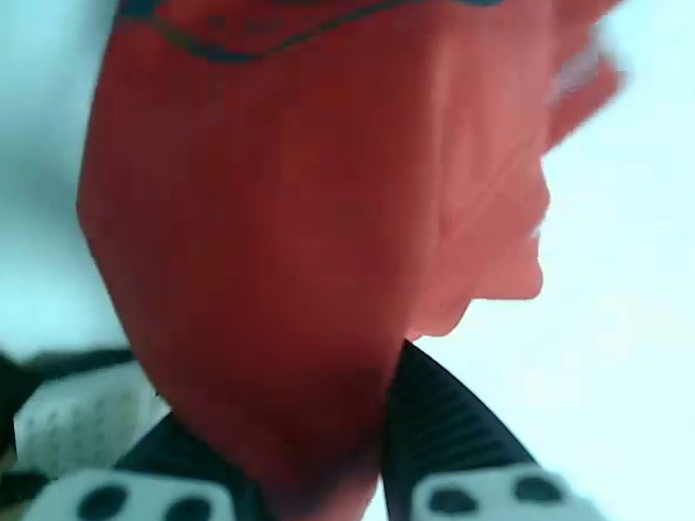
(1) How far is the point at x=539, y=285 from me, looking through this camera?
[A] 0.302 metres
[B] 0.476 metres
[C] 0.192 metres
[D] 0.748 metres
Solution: C
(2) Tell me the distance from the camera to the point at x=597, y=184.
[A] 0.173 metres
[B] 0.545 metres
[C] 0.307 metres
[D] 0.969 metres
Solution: A
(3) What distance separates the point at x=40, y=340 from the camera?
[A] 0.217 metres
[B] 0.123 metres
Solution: A
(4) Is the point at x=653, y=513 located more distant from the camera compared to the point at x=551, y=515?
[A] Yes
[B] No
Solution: A
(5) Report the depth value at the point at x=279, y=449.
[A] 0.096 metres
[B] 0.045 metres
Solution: A
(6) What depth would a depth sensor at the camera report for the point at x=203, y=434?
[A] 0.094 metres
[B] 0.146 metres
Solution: A
